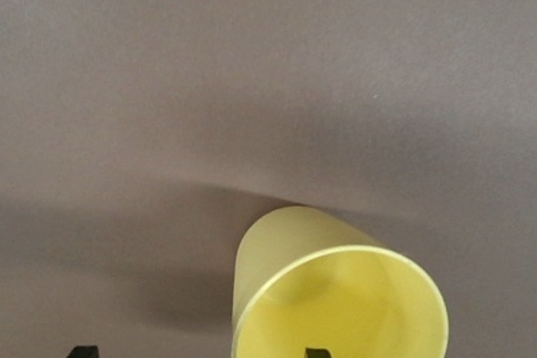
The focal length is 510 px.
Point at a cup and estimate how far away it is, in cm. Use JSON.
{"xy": [316, 284], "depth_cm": 24.6}
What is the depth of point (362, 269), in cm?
23.1
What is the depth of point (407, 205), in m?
0.247
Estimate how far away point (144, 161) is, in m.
0.231
